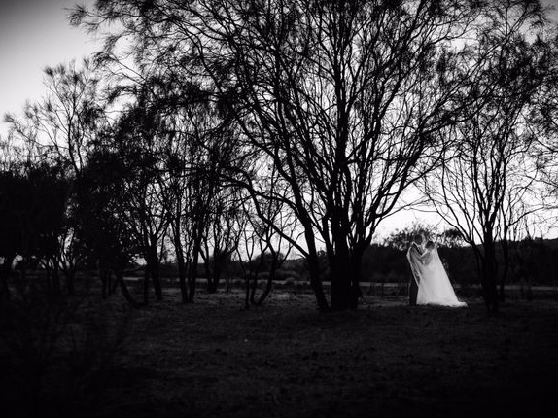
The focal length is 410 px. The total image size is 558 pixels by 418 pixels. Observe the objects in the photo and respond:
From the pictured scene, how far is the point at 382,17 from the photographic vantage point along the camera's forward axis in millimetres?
10694

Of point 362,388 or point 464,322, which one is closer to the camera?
point 362,388

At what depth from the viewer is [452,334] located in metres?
8.80

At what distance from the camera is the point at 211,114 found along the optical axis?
9.99m

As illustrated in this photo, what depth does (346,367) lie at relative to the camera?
5920mm

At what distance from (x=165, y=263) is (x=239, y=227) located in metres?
5.16

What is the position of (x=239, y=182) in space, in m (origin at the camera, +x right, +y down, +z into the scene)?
(-1.00, -0.68, 10.23)

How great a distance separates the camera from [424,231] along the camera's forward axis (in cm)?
3100

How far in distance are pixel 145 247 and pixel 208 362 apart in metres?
11.4

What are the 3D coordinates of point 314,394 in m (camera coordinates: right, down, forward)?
(0.40, 2.12, 4.64)

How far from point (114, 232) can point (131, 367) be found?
36.5 feet

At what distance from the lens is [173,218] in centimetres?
958

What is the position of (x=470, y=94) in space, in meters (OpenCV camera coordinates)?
(5.06, -3.03, 10.87)

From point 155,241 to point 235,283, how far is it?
2505 centimetres

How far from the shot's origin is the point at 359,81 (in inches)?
461

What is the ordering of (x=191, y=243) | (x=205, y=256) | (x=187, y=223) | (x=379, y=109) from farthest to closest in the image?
(x=205, y=256), (x=191, y=243), (x=187, y=223), (x=379, y=109)

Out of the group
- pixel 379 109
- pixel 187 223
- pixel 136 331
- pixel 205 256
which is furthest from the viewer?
pixel 205 256

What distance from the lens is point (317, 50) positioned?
1124 cm

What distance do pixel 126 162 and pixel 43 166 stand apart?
11.7 metres

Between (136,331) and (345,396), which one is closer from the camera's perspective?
(345,396)

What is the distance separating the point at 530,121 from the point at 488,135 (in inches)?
67.5

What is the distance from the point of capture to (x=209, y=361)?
21.2 feet

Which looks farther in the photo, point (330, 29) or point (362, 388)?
point (330, 29)
